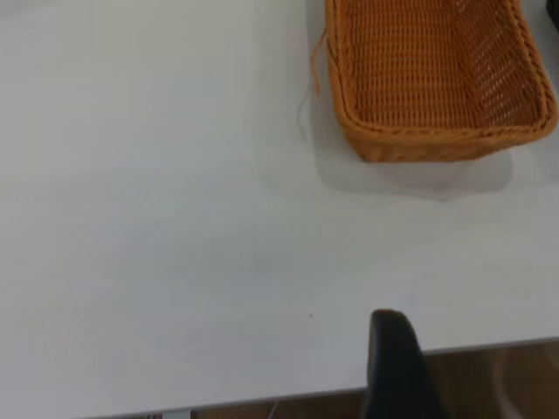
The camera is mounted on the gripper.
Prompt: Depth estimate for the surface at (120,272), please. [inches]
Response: That's 19.1 inches.

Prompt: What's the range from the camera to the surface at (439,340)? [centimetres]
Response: Roughly 46.7 centimetres.

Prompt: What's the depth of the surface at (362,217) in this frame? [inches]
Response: Roughly 20.5 inches.

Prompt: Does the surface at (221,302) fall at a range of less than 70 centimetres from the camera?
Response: Yep

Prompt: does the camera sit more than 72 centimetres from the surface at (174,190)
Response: Nope

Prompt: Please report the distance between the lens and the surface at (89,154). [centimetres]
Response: It's roughly 54.0 centimetres from the lens.

